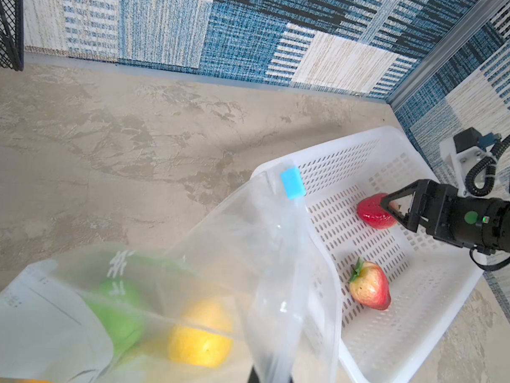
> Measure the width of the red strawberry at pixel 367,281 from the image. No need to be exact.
6 cm
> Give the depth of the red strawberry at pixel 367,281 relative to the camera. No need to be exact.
40 cm
